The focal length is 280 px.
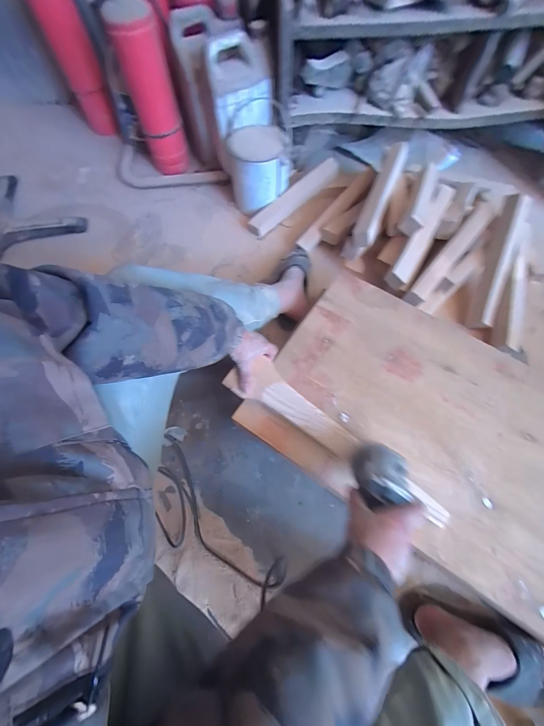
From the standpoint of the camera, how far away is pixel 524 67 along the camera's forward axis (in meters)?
0.805

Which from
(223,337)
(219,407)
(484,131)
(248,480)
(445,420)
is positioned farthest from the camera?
(484,131)

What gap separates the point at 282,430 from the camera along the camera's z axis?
551 mm

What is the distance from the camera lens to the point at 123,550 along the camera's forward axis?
0.584ft

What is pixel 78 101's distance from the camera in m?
1.099

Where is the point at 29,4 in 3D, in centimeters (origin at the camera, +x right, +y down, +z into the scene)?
(-68.8, -101.0, 83.7)

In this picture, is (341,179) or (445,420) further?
(341,179)

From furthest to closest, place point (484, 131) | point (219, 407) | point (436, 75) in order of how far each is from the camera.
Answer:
point (484, 131) → point (436, 75) → point (219, 407)

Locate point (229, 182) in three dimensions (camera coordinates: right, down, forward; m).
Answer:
(-0.154, -0.636, 1.030)

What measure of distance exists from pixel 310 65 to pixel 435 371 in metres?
0.859

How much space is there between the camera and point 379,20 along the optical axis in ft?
2.292

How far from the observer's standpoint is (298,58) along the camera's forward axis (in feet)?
2.470

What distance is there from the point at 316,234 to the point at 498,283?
504mm

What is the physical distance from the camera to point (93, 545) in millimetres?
150

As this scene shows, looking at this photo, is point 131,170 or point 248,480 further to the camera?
point 131,170

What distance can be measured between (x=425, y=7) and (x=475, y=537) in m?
1.142

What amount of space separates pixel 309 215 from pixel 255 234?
0.604 feet

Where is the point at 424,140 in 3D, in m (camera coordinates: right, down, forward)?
(0.493, -0.715, 0.945)

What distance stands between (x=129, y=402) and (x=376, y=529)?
1.270 ft

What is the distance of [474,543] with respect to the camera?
473 mm

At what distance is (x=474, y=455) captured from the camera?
1.735ft

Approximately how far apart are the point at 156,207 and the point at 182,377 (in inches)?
26.47

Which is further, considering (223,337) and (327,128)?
(327,128)
